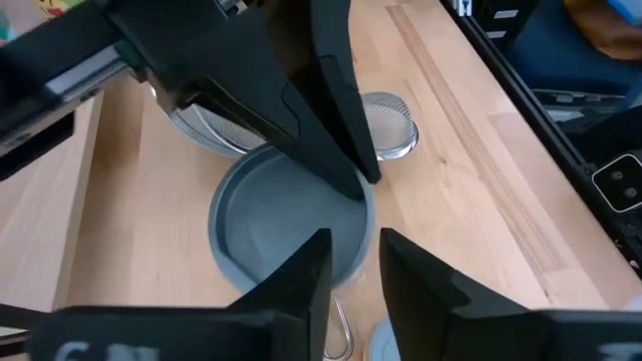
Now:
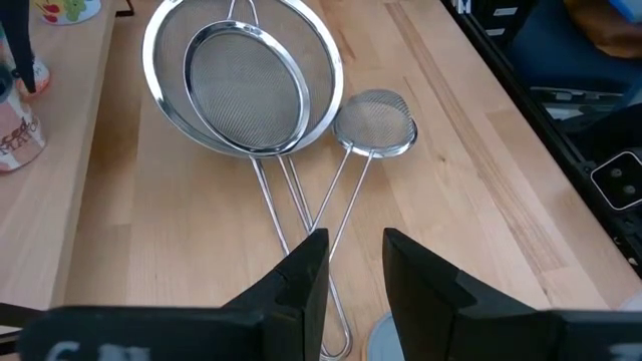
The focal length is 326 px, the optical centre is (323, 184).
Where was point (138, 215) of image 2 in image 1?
[141, 216]
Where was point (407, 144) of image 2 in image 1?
[408, 147]
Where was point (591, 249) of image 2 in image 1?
[592, 251]
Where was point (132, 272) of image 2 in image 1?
[135, 273]
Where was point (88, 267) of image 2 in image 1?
[91, 268]
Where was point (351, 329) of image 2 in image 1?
[352, 332]
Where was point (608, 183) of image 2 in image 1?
[609, 185]
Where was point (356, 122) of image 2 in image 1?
hidden
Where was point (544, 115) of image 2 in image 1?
[545, 117]
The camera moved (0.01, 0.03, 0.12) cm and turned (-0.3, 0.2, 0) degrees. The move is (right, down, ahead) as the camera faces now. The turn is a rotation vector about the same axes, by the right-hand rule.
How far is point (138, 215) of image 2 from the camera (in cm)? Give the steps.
Same point in image 1: (141, 216)
Lens distortion: small
With the camera's turn undone = (141, 216) rotated by (0.3, -0.2, 0) degrees = (140, 214)
Shift in x = 140 - 138 = 2 px, too small to triangulate
Depth by eye: about 28.2 cm
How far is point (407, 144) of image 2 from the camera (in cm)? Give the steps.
Same point in image 1: (408, 147)
Lens distortion: small
With the camera's turn undone = (408, 147) rotated by (0.3, -0.2, 0) degrees = (407, 145)
Shift in y = 145 - 144 = 1 px, too small to triangulate
Depth by eye: about 29.8 cm
